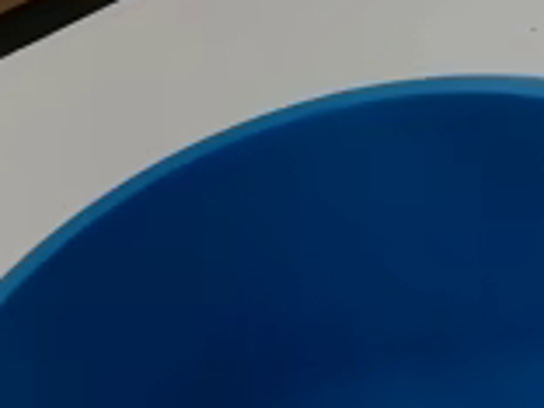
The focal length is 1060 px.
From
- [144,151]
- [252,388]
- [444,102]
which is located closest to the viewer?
[444,102]

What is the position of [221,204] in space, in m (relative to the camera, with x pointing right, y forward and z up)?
(-0.011, 0.232, 0.000)

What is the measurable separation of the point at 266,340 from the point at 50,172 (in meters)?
0.25

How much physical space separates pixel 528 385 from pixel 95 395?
0.09 metres

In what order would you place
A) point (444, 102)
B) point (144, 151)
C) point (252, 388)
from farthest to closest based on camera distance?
point (144, 151), point (252, 388), point (444, 102)

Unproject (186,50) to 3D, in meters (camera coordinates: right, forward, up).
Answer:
(-0.040, 0.513, 0.073)

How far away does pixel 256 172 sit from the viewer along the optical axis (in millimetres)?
229

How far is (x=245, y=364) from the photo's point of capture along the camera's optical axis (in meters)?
0.25

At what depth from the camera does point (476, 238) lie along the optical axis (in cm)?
22.1

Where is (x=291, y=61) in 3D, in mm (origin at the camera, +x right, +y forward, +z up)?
(9, 471, 63)

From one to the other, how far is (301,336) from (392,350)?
21 millimetres

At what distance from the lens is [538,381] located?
0.23 m

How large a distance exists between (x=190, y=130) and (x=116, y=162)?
3.4cm

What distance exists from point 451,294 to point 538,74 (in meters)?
0.19

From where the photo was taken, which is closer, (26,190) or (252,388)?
(252,388)

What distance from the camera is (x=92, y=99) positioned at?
50.8 centimetres

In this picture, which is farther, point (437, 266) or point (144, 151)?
point (144, 151)

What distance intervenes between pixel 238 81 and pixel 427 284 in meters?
0.26

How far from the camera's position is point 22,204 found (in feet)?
1.50

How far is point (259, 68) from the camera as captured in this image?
475mm

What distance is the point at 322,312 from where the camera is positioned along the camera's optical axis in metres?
0.24

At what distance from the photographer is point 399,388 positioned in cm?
24.4

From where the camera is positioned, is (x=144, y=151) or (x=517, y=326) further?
(x=144, y=151)
